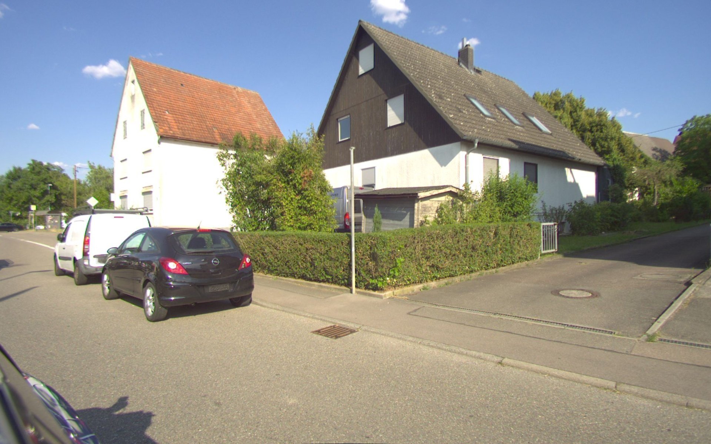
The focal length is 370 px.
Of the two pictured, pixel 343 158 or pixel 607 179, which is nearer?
pixel 343 158

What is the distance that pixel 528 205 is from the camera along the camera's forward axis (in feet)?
39.6

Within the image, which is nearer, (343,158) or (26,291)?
(26,291)

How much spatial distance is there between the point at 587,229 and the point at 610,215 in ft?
8.51

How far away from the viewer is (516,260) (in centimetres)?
966

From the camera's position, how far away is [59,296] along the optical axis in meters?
7.61

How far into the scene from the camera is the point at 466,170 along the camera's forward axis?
13295 mm

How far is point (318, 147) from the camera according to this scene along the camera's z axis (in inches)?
415

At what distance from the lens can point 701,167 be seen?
198ft

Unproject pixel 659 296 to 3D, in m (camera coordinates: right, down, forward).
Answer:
(4.84, 1.15, 5.78)

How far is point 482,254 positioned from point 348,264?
339 cm

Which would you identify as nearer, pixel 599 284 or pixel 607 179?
pixel 599 284

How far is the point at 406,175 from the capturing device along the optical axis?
50.0 feet

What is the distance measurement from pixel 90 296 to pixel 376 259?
5.88 meters

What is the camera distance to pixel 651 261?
30.8ft

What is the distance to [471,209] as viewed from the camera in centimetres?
1040

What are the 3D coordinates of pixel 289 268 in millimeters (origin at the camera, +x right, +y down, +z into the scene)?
(-1458, 1122, 8940)

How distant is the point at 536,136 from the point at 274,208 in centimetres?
1331

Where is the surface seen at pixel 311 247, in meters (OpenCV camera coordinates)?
(-0.87, 0.58, 8.32)

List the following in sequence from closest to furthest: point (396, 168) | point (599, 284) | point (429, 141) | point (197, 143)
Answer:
point (599, 284) < point (429, 141) < point (396, 168) < point (197, 143)

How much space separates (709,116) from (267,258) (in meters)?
79.7

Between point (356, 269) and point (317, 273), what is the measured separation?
97 cm

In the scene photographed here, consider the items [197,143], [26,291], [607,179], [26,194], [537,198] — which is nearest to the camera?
[26,291]
